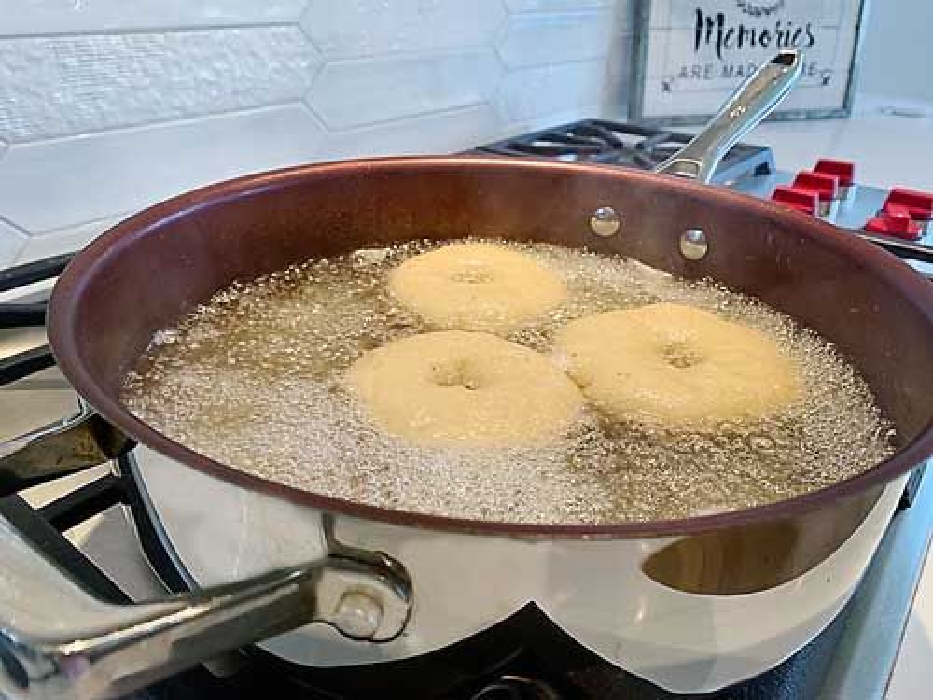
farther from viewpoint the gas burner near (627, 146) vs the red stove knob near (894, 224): The gas burner.
